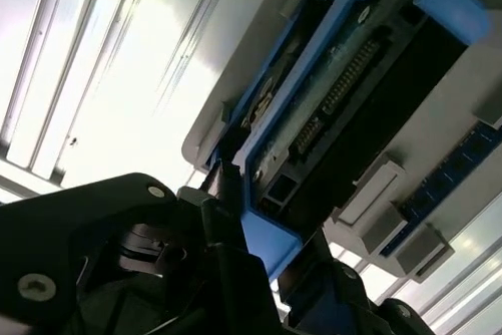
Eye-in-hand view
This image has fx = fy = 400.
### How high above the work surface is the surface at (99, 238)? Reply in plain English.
The surface at (99, 238) is 0.188 m above the work surface.

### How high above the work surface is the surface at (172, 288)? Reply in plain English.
Measured up from the work surface, the surface at (172, 288) is at 0.182 m.

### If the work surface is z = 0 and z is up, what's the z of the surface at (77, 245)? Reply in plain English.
Relative to the work surface, the height of the surface at (77, 245) is 0.194 m.

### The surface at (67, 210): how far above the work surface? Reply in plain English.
The surface at (67, 210) is 0.188 m above the work surface.

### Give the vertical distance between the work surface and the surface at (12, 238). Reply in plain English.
Relative to the work surface, the height of the surface at (12, 238) is 0.202 m.

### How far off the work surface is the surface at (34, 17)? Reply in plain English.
The surface at (34, 17) is 0.000 m above the work surface.

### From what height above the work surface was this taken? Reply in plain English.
The camera is 0.262 m above the work surface.

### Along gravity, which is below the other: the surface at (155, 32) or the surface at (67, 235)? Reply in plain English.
Of the surface at (155, 32) and the surface at (67, 235), the surface at (155, 32) is lower.

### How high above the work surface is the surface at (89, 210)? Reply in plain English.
Measured up from the work surface, the surface at (89, 210) is at 0.185 m.

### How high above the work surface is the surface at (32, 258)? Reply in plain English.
Measured up from the work surface, the surface at (32, 258) is at 0.205 m.

